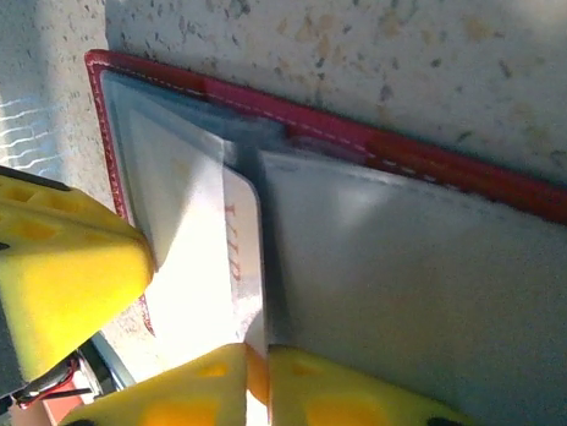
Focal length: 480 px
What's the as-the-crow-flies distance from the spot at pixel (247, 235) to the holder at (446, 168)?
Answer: 0.039 metres
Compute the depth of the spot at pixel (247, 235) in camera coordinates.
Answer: 0.086 metres
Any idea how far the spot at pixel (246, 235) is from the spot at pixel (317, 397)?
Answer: 0.029 metres
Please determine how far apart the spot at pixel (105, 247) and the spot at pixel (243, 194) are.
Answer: 0.055 metres
